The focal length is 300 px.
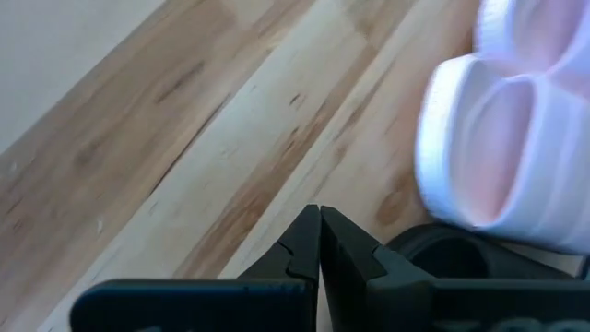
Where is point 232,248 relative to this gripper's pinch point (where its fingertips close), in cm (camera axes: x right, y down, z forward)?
(-3.8, 1.6, 2.0)

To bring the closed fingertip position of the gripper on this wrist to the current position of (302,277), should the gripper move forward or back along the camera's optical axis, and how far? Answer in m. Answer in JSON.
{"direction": "back", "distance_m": 0.052}

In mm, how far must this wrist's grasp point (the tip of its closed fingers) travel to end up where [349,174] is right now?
53

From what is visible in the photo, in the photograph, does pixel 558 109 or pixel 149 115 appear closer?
pixel 149 115

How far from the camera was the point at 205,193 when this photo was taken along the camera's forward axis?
0.406ft

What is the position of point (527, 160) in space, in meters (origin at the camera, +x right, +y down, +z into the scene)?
(0.114, -0.004, 0.146)

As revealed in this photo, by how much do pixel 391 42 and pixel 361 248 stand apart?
0.136 meters

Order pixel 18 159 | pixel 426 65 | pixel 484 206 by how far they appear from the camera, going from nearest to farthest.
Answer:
pixel 18 159 < pixel 484 206 < pixel 426 65

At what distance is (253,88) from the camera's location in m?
0.131

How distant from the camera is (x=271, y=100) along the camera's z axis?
0.444 ft

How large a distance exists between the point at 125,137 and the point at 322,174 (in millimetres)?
87

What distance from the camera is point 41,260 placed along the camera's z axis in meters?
0.100

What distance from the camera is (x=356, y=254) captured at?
0.069 metres

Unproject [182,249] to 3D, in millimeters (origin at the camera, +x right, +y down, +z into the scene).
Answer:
(-46, 33, 121)

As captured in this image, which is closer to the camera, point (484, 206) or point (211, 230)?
point (211, 230)

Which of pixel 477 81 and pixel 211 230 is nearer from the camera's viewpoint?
pixel 211 230

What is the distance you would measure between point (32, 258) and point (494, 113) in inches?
8.42

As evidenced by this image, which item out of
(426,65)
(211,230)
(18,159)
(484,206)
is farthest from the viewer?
(426,65)

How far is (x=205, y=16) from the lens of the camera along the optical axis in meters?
0.120

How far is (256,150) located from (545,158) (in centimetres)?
14.5

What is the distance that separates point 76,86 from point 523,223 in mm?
207

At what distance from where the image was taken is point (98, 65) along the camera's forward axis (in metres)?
0.105

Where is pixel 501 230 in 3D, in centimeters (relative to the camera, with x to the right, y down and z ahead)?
(10.7, 3.2, 15.4)

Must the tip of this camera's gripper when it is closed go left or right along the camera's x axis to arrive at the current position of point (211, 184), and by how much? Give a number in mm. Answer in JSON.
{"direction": "left", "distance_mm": 46}

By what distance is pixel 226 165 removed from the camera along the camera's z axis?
127mm

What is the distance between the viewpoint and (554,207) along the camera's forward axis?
15.2cm

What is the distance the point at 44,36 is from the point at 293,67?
0.092m
